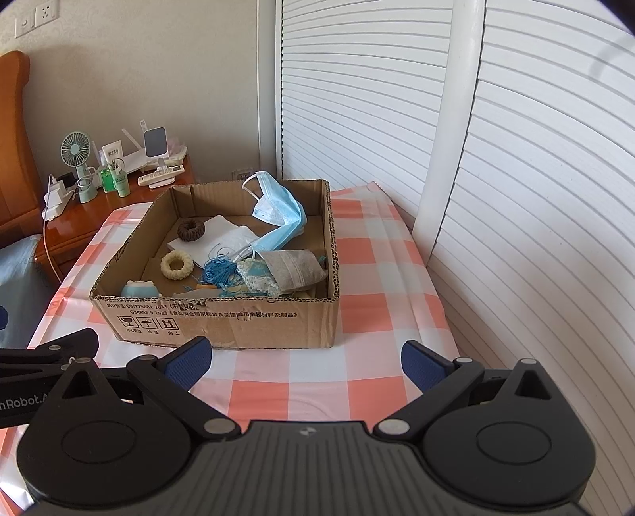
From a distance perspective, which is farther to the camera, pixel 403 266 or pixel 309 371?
pixel 403 266

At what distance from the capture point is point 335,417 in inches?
9.55

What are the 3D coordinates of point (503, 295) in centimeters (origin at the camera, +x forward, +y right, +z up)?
(32.2, 25.6, -3.1)

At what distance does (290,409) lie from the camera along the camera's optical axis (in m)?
0.251

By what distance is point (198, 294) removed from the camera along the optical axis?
0.972ft

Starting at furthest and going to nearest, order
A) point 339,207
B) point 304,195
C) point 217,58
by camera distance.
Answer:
1. point 217,58
2. point 339,207
3. point 304,195

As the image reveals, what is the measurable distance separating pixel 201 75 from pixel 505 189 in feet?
3.113

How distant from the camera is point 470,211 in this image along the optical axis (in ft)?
1.122

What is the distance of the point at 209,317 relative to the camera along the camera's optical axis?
0.839 feet

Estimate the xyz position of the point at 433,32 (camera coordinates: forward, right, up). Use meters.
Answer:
(0.298, 0.188, 0.355)

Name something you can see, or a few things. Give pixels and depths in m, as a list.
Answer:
- white cloth [222,238]: 0.397 m
- small blue plush [139,289]: 0.281 m
- brown scrunchie [191,229]: 0.382 m
- cream scrunchie [177,265]: 0.359 m
- blue face mask [282,206]: 0.386 m
- wooden nightstand [118,201]: 0.656 m

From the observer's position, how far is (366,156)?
22.82 inches

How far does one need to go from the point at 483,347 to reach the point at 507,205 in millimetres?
213

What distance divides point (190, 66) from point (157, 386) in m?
1.032

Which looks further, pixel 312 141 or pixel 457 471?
pixel 312 141

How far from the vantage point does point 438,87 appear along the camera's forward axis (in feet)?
1.131

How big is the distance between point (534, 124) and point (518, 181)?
0.072 metres

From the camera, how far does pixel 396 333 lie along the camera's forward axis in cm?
30.8
